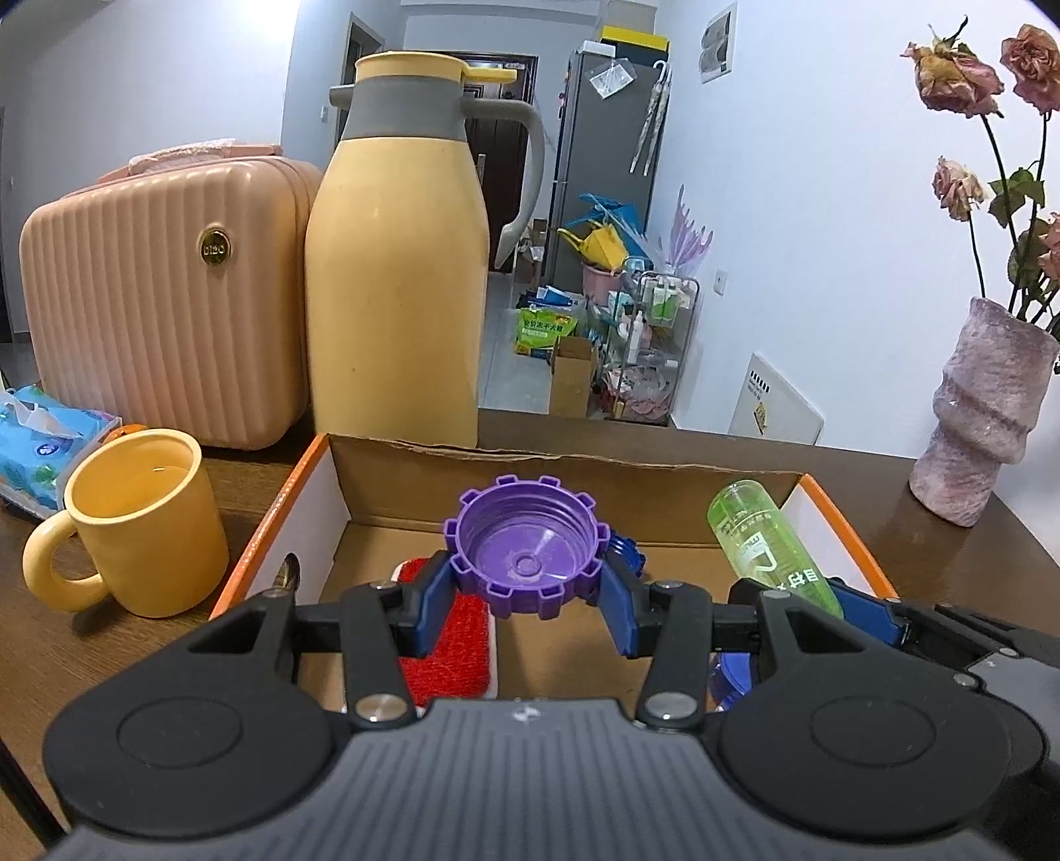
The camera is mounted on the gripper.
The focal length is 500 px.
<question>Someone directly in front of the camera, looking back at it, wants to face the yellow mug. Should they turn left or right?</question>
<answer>right</answer>
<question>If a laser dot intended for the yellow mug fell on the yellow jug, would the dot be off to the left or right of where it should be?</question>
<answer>right</answer>
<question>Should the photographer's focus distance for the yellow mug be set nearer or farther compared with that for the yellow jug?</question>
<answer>nearer</answer>
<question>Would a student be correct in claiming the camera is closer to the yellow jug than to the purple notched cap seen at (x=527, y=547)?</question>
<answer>no</answer>
